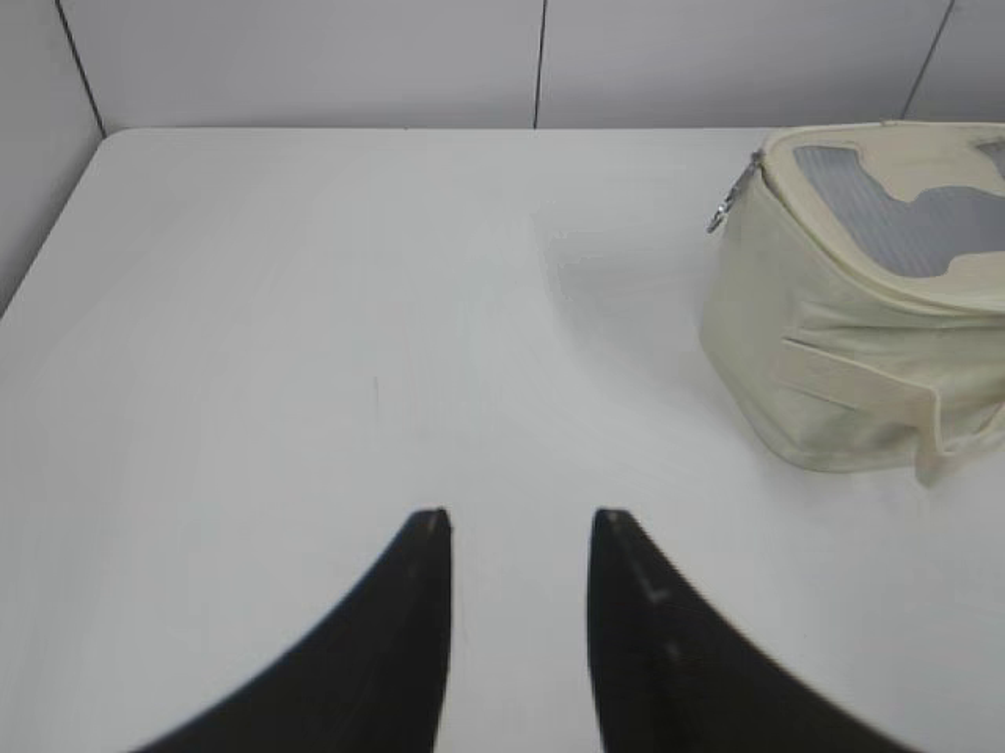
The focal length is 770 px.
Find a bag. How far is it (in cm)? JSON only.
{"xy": [853, 322], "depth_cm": 34.6}
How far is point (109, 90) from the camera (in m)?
0.615
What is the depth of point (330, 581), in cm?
35.6
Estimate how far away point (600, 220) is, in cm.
56.9
